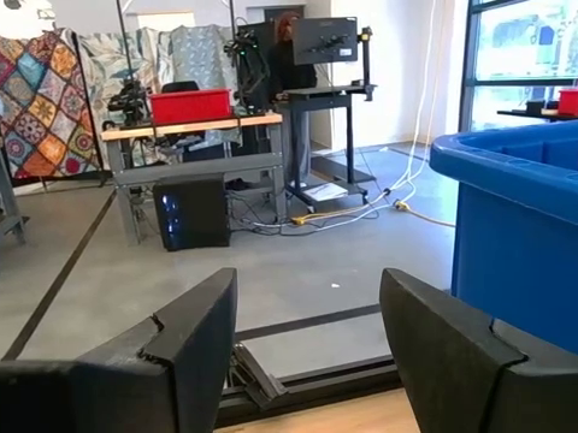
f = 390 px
The workbench seen at x=187, y=132 is how far from the camera?
about 2.72 m

Can you tell me which is farther away, the point at x=422, y=225 or the point at x=416, y=259?
the point at x=422, y=225

From this vantage point, how far off is the red box seen at x=190, y=105?
about 2.65 m

At what distance from the camera does the point at x=172, y=223 appear?
about 2.67 m

